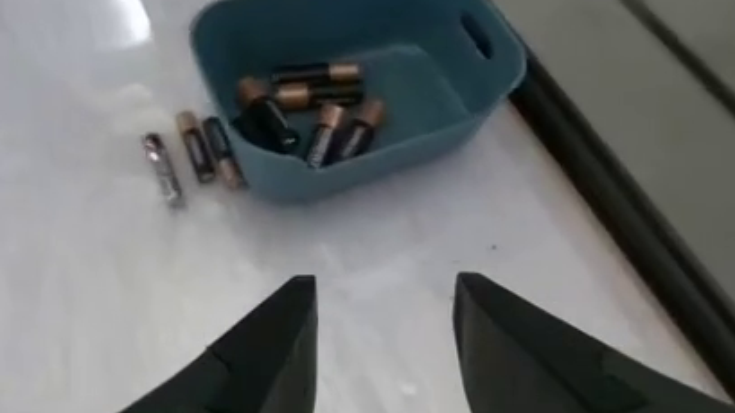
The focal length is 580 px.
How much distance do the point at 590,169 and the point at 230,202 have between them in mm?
200

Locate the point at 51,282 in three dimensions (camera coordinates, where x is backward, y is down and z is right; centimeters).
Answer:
(-26.8, 3.7, -15.2)

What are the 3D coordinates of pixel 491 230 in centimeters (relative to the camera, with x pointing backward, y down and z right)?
(-31.9, 1.3, 6.7)

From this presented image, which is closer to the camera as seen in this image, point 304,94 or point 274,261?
point 274,261

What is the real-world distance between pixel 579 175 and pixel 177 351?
237 millimetres

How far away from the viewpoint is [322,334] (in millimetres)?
278

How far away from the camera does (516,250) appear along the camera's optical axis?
0.316 metres

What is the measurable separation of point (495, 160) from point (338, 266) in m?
0.116

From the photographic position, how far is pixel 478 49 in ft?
1.063

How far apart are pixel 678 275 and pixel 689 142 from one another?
4.254 feet

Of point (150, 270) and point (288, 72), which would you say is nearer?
point (150, 270)

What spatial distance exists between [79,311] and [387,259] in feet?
0.497

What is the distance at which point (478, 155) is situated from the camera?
34.3 centimetres

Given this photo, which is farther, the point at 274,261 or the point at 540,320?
the point at 274,261

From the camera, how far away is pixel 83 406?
24.5cm

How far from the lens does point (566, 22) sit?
1.624m

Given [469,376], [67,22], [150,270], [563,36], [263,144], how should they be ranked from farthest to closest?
[563,36], [67,22], [263,144], [150,270], [469,376]

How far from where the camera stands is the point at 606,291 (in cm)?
31.2

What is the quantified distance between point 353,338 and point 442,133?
0.111 meters

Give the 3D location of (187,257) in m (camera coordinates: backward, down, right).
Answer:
(-0.285, 0.026, -0.090)

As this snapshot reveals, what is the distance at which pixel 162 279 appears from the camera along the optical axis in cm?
27.8

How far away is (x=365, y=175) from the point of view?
30.3 cm

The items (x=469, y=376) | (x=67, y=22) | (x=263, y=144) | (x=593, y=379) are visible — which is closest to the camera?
(x=593, y=379)
